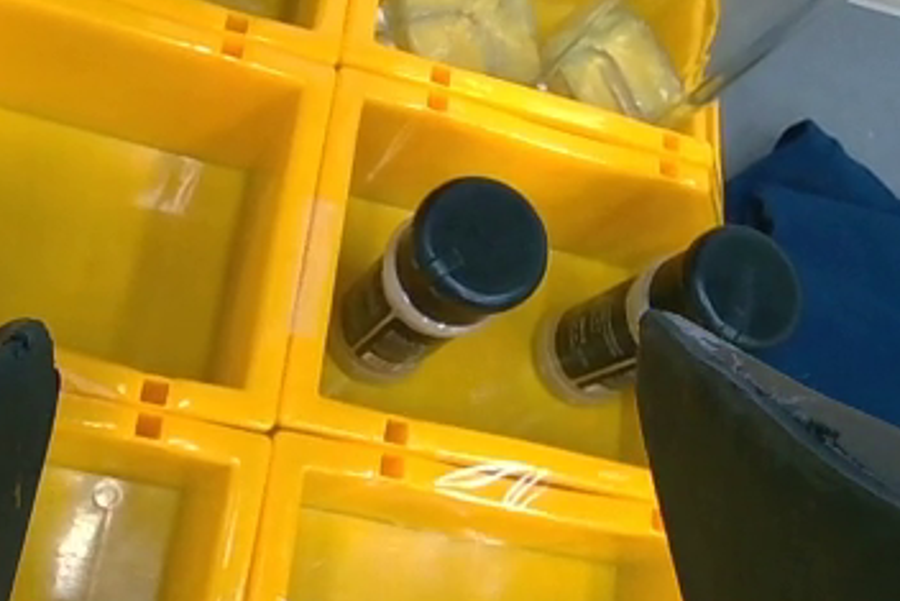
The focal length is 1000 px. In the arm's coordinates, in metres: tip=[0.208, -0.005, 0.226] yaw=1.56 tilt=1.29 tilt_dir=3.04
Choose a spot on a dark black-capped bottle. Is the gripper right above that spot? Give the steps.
Dark black-capped bottle: at (466, 259)
Where the gripper would land: (184, 479)
Gap right in the image ~ 0.068 m
Gap up in the image ~ 0.057 m
Image right, in the arm's axes = (cos(yaw), sin(yaw)) = (cos(1.56), sin(1.56)) = (0.011, 1.000)
Image up, in the arm's axes = (-sin(yaw), cos(yaw)) = (-1.000, 0.011)
Move = gap right * image right + gap up * image up = 0.068 * (0.011, 1.000) + 0.057 * (-1.000, 0.011) = (-0.056, 0.069) m
Target = tip + move = (0.208, -0.005) + (-0.056, 0.069) = (0.152, 0.064) m
Distance to move = sqrt((-0.056)**2 + 0.069**2) = 0.089 m
Lined up (within 0.02 m)? 0.089 >= 0.02, so no
